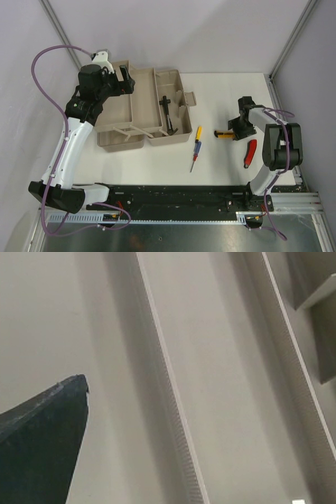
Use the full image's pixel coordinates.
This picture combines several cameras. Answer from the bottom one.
Question: Calculate the distance from the surface at x=82, y=420 to the surface at x=153, y=323.
[a] 5.5 inches
[b] 9.1 inches
Answer: a

Question: Depth to the surface at x=135, y=400, please.
[a] 17.7 inches
[b] 11.9 inches
[c] 8.0 inches
Answer: b

Question: Give the depth of the surface at x=82, y=420 relative to the camera.
[a] 10.8 inches
[b] 19.8 inches
[c] 5.9 inches
[d] 36.1 inches
Answer: c

Question: Tell me if the surface at x=63, y=449 is farther away than the surface at x=167, y=422.
[a] Yes
[b] No
Answer: b

Question: Judging by depth only, is the surface at x=153, y=323 nearer to the viewer than the surface at x=303, y=290?
[a] Yes
[b] No
Answer: a

Question: How far into the scene is the surface at x=31, y=415, counting from the camera?
[a] 8.9 inches
[b] 17.6 inches
[c] 4.5 inches
Answer: c

